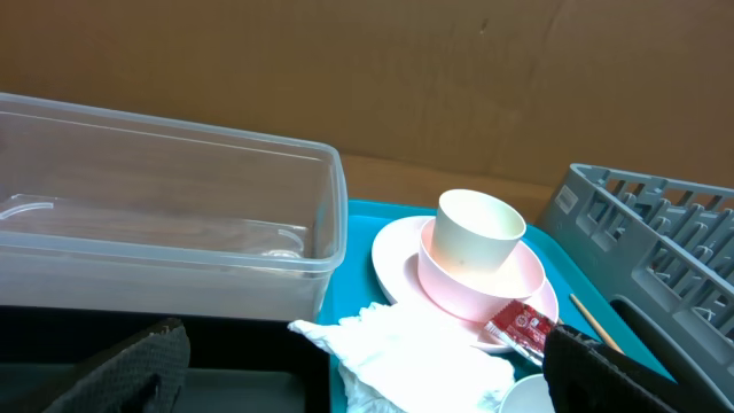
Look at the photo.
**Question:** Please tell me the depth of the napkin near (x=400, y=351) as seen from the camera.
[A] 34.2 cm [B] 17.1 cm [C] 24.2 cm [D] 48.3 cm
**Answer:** C

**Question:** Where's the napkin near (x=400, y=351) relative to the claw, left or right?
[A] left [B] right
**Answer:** B

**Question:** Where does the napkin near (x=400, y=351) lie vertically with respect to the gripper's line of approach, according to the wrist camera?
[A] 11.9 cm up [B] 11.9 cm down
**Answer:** B

